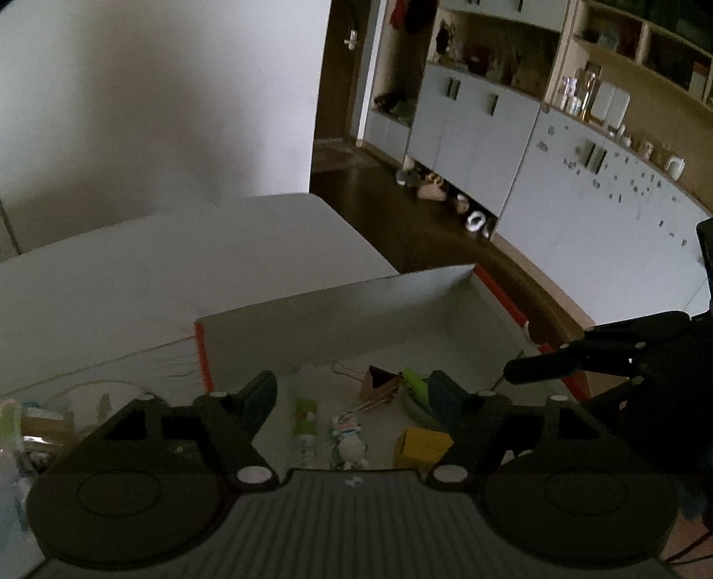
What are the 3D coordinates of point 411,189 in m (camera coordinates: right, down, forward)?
(0.445, -0.825, 2.445)

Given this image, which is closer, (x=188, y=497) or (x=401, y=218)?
(x=188, y=497)

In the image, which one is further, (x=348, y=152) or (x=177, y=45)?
(x=348, y=152)

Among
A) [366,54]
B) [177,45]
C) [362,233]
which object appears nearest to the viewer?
[177,45]

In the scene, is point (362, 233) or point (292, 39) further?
point (362, 233)

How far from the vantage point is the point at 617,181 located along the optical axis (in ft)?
3.80

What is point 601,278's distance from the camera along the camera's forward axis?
54.81 inches

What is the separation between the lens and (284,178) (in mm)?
1296

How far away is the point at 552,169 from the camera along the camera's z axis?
4.812ft

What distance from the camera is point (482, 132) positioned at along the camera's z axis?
1778 millimetres

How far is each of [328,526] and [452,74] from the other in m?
2.42

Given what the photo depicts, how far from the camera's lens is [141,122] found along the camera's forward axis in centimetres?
82.8

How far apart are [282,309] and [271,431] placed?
115 millimetres

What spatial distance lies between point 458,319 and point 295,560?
35.2 cm

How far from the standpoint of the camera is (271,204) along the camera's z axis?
0.56 meters

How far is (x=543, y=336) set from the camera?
0.40 metres

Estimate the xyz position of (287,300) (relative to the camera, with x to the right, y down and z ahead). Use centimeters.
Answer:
(-5.1, 0.3, 26.0)

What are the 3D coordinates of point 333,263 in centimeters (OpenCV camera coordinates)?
(-2.7, -4.7, 47.0)

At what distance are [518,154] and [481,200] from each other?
421 millimetres

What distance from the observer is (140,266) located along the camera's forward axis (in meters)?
0.41

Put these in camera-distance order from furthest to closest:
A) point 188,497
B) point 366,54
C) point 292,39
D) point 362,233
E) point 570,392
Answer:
point 366,54 > point 362,233 > point 292,39 > point 570,392 > point 188,497

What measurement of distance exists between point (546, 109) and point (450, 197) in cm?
101.7

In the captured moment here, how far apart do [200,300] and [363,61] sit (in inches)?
112.84
